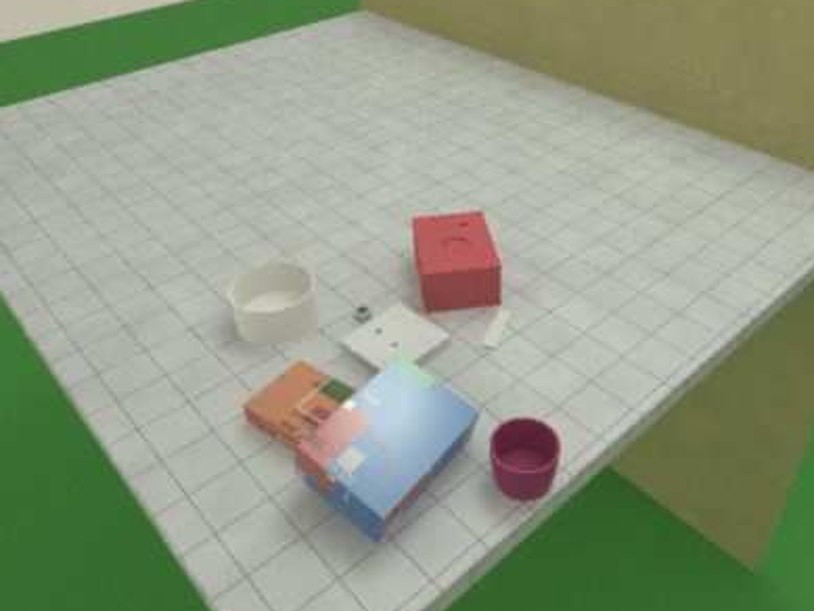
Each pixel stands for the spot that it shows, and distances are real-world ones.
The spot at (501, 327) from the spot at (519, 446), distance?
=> About 17 centimeters.
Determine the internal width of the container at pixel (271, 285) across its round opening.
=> About 9 centimeters.
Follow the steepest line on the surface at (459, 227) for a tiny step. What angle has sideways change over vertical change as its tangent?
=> About 90 deg.
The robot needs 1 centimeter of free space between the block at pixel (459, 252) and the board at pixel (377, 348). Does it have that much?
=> Yep.
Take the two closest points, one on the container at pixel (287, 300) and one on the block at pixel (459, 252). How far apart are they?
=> About 12 centimeters.
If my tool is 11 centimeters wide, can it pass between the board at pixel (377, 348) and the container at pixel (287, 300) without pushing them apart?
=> Nope.
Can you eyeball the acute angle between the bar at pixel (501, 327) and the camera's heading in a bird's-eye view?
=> About 26 deg.
